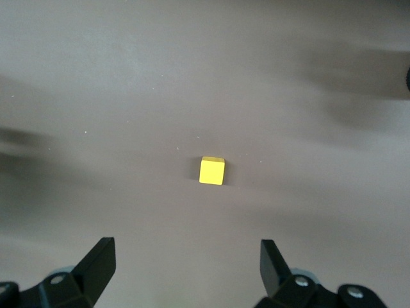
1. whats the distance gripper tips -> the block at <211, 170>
365 millimeters
